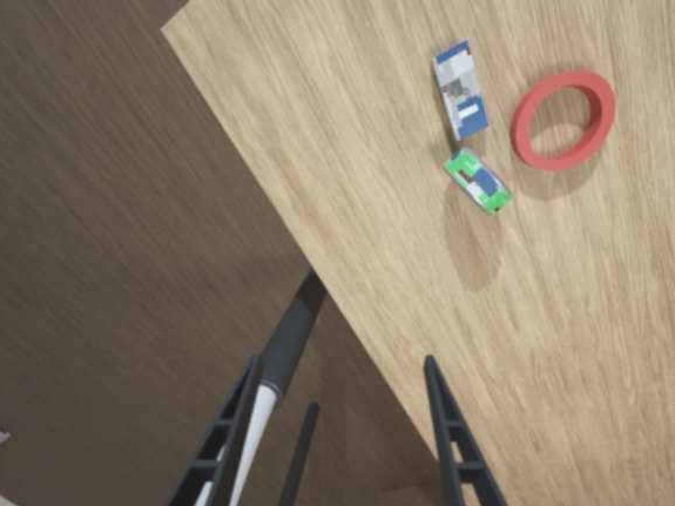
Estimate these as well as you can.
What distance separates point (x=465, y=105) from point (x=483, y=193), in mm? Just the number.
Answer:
108
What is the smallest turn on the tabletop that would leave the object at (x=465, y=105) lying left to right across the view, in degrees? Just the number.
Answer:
63
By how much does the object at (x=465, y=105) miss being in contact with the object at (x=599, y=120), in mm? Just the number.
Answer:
29
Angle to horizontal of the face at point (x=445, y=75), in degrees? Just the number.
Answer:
1
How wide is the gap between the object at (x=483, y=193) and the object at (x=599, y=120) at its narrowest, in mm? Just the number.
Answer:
37
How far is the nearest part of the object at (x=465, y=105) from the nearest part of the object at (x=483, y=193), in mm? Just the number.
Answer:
11
